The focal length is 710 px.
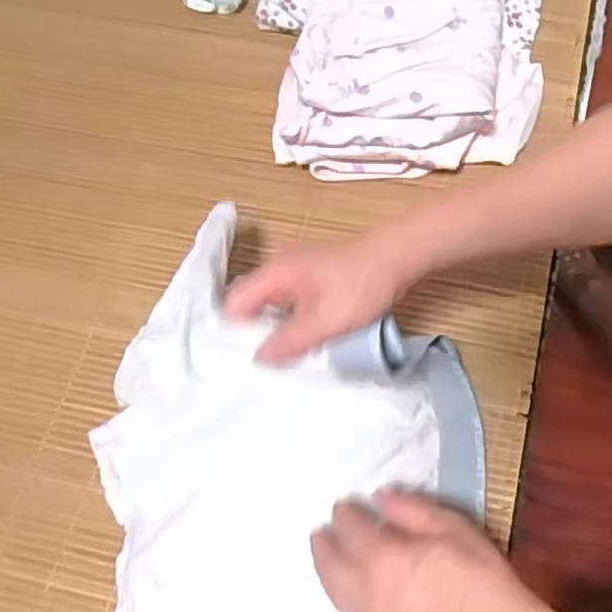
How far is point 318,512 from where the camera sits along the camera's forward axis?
0.528 m

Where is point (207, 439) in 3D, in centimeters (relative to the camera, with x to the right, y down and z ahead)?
(-7.1, 9.9, 55.7)

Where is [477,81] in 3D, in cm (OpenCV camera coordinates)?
(14.6, -19.2, 58.1)

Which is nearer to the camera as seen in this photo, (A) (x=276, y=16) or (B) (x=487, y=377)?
(B) (x=487, y=377)

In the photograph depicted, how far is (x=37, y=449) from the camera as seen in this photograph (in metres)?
0.602

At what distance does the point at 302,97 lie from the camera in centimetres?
61.7

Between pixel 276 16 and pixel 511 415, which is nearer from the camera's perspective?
pixel 511 415

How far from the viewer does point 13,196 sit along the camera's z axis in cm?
70.7

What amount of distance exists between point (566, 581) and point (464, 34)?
63.0 centimetres

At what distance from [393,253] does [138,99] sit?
42.0 cm

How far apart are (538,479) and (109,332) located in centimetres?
55.9

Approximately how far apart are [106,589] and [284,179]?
0.360 m

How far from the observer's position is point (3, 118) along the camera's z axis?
2.444 ft

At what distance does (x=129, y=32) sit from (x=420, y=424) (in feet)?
1.687

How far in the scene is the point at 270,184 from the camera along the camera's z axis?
664 millimetres

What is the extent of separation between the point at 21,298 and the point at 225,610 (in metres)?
0.322

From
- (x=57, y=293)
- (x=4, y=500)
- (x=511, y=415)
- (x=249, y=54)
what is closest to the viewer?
(x=511, y=415)

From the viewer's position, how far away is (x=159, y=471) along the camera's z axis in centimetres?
55.5

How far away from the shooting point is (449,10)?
2.057 feet

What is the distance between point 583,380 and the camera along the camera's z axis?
3.086ft

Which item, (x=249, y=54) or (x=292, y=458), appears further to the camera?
(x=249, y=54)

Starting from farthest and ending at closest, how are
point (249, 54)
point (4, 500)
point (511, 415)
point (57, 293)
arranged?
1. point (249, 54)
2. point (57, 293)
3. point (4, 500)
4. point (511, 415)

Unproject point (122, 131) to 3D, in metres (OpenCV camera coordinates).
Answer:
(-0.174, -0.171, 0.716)
